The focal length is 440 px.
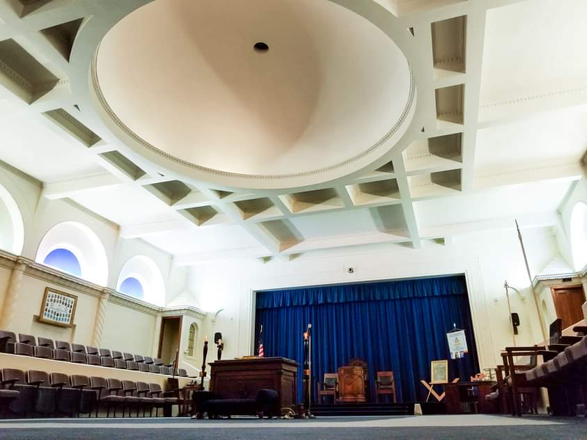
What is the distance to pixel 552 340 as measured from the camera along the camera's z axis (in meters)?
5.09

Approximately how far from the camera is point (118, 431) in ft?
8.14

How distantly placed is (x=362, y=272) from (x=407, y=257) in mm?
1319

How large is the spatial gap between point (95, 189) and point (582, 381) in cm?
875

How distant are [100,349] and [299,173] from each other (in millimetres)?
5564

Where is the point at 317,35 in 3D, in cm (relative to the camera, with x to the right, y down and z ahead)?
(36, -279, 660)

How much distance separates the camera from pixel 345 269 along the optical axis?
1272 cm

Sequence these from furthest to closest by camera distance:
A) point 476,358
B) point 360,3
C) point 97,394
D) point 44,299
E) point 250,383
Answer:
point 476,358 → point 44,299 → point 97,394 → point 250,383 → point 360,3

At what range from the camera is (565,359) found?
329cm

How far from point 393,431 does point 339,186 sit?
6.37 m

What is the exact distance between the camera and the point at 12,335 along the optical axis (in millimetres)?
7273

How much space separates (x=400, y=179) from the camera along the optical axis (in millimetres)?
8297

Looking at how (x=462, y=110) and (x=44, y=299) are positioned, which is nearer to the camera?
(x=462, y=110)

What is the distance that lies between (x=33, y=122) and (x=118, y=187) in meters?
2.37

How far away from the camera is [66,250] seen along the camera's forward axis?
10.2 metres

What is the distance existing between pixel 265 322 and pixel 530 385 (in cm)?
952

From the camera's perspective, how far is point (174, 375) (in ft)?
30.5

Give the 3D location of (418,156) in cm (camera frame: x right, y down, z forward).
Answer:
(232, -117, 812)

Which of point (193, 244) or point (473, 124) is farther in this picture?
point (193, 244)

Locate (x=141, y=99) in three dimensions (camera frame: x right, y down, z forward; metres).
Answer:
(-2.64, -2.08, 7.55)

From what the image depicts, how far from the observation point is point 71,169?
884 centimetres

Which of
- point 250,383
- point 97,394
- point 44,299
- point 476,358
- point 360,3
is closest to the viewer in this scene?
point 360,3

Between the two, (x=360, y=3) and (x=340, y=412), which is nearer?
(x=360, y=3)
